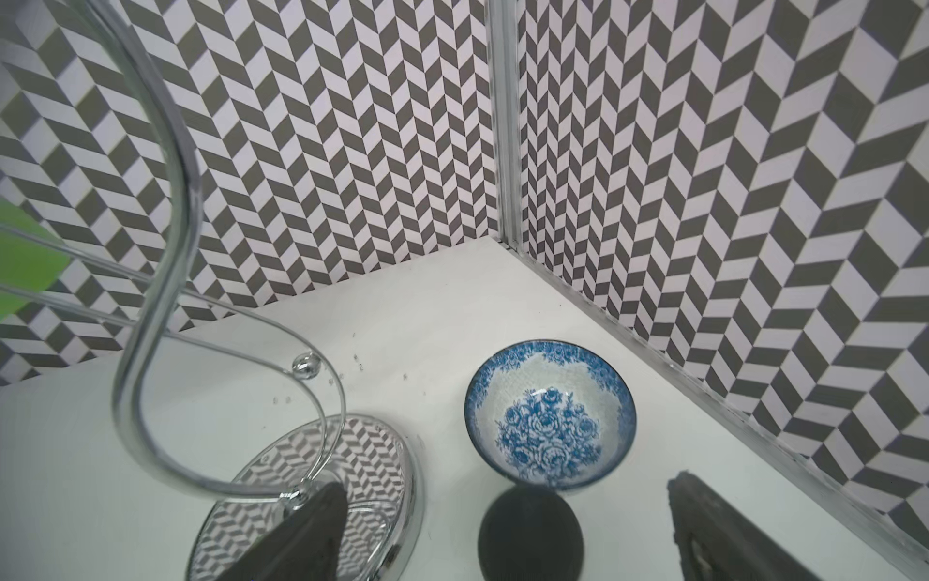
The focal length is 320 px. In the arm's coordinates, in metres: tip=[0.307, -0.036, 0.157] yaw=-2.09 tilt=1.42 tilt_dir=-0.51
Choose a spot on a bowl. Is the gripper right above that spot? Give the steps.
Bowl: at (550, 417)
Spot straight below the gripper: below the picture
Gap right in the picture ≈ 0.038 m
Gap up in the picture ≈ 0.122 m
Picture right, in the arm's axes = (cos(yaw), sin(yaw)) = (cos(-2.09), sin(-2.09)) = (-0.496, -0.868)
Picture up, in the arm's axes = (-sin(yaw), cos(yaw)) = (0.868, -0.496)
Move = gap right × picture right + gap up × picture up = 0.038 × (-0.496, -0.868) + 0.122 × (0.868, -0.496) = (0.087, -0.093) m
New position = tip + move = (0.307, -0.036) + (0.087, -0.093) = (0.394, -0.129) m
Length of the move = √(0.087² + (-0.093)²) = 0.127 m
Lined up (within 0.02 m)? 0.127 ≥ 0.02, so no
